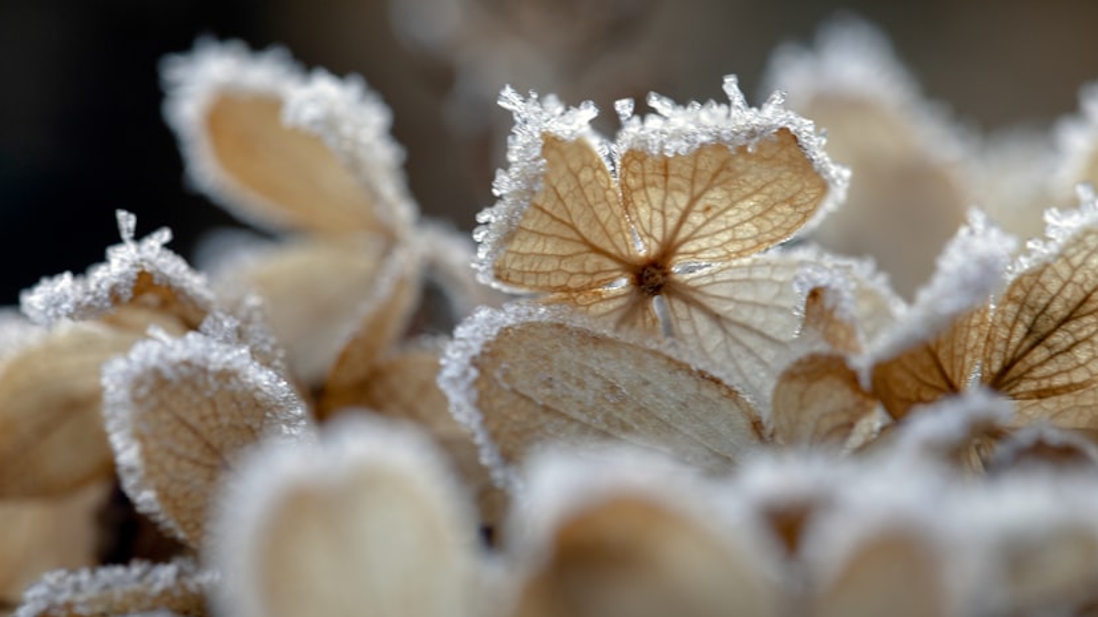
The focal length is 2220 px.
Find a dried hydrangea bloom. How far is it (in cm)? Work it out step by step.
Pixel: (665, 222)
Edge pixels: (495, 190), (814, 222)
Size in pixels = √((814 - 495)² + (222 - 190)²) = 321 px
Actual size ≈ 1.9 cm
Distance from the camera = focal length × actual size / size in pixels = 2220 × 1.9 / 321 = 13.1 cm
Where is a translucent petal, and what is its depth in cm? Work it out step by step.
Pixel: (585, 392)
Edge pixels: (444, 363), (761, 424)
Size in pixels = √((761 - 444)² + (424 - 363)²) = 323 px
Actual size ≈ 1.8 cm
Distance from the camera = focal length × actual size / size in pixels = 2220 × 1.8 / 323 = 12.4 cm
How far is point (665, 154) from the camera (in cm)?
12.5
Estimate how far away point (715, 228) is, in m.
0.131
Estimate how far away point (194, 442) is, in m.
0.126
